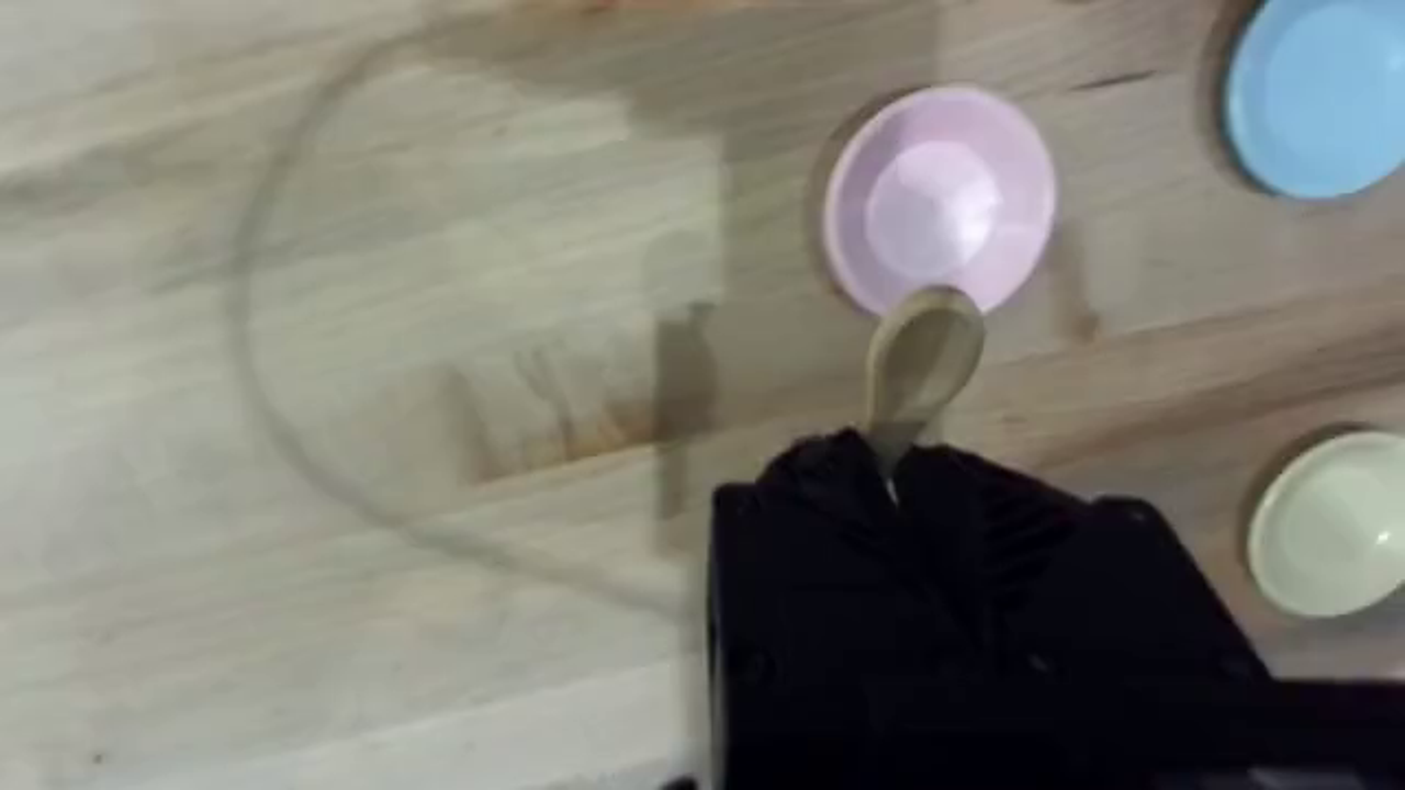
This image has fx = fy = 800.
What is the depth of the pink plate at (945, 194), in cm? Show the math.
Actual size ≈ 7.9 cm
Edge pixels: (826, 200), (1054, 200)
Apparent size = 1054 − 826 = 228 px
Depth = focal length × actual size / apparent size = 800 × 7.9 / 228 = 27.7 cm
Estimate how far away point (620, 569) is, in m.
0.311
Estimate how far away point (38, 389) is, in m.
0.277
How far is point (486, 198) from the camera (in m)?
0.270
